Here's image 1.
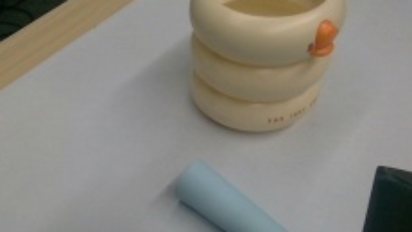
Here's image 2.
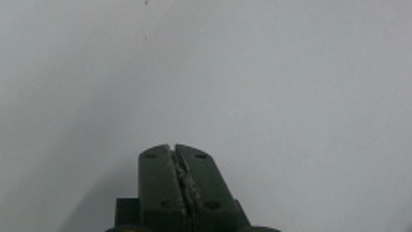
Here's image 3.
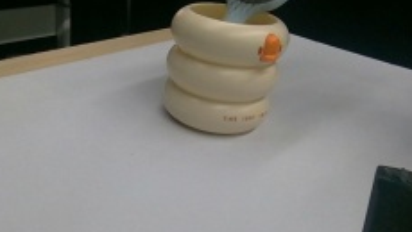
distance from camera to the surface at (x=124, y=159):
30.5 centimeters
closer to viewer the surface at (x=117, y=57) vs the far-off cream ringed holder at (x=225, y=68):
the far-off cream ringed holder at (x=225, y=68)
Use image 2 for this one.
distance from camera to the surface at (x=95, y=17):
14.2 centimeters
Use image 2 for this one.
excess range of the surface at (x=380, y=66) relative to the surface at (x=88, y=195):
2.7 centimeters
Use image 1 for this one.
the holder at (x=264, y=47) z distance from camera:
25.7 centimeters
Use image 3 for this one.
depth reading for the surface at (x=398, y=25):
75.5 centimeters
